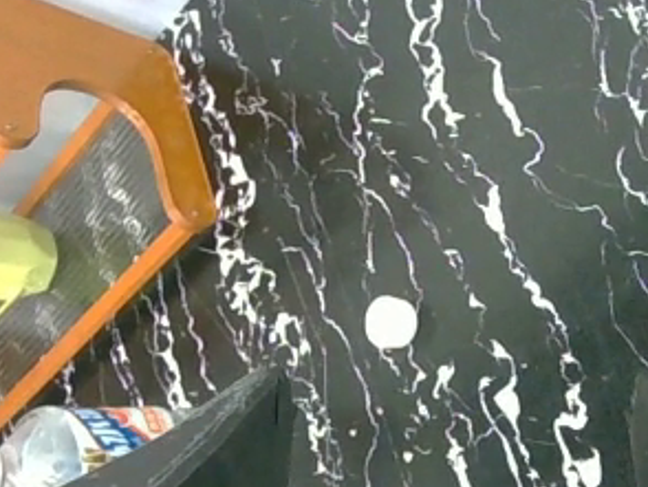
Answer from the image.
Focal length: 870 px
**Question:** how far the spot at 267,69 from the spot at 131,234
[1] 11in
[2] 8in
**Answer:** [2] 8in

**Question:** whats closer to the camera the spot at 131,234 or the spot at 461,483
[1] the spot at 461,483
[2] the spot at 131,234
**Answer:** [1] the spot at 461,483

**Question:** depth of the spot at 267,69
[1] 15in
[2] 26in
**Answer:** [2] 26in

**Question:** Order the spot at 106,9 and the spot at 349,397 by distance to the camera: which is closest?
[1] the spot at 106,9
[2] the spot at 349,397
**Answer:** [2] the spot at 349,397

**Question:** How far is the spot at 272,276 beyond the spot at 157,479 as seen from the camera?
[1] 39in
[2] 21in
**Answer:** [2] 21in

